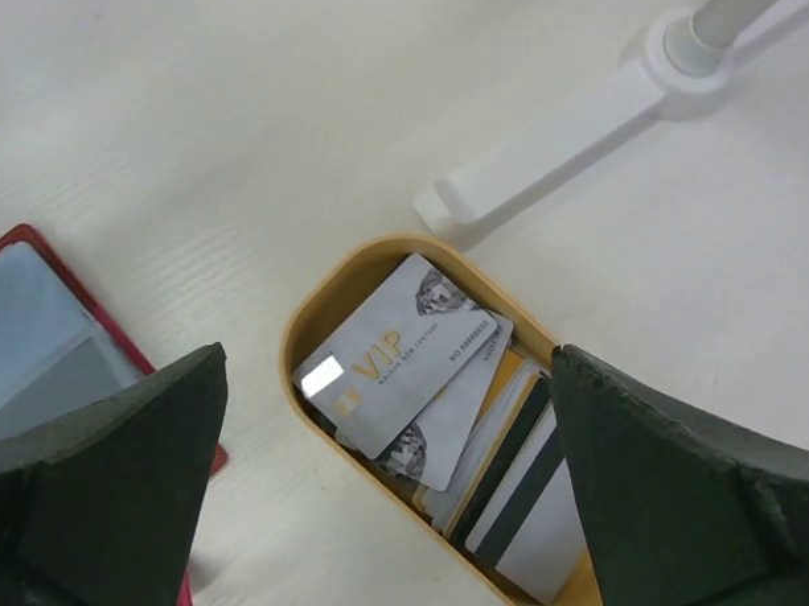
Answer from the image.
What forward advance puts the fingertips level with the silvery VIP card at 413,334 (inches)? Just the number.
2.8
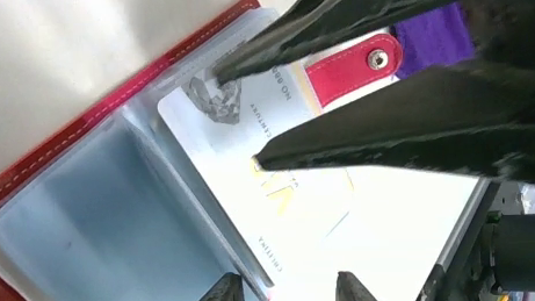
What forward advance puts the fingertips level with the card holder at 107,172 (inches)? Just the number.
1.0
